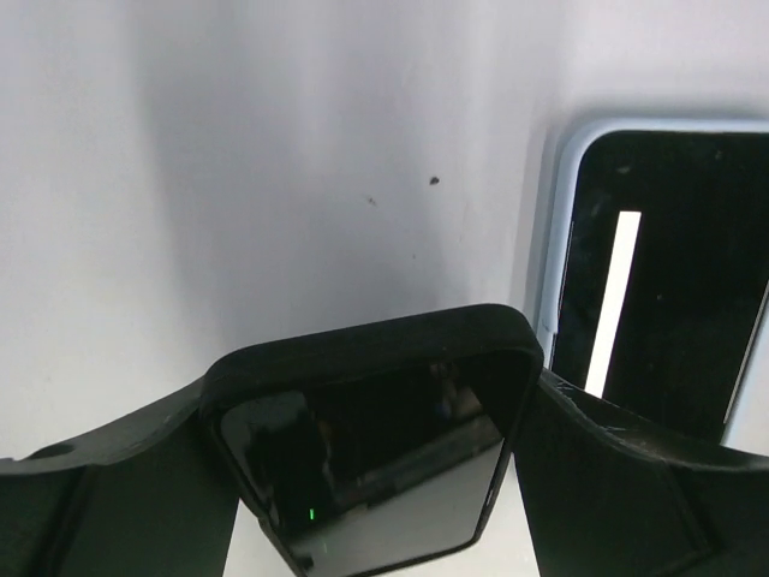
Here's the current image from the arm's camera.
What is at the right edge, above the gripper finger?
a phone-like device with a light blue edge
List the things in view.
black glossy-screened device, light-blue-edged phone-like device, gripper fingers, white surface
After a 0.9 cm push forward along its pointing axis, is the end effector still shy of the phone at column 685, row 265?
Yep.
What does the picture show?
A dark gripper holds a black, glossy-screened device above a white surface, beside a phone-like device with a light blue edge.
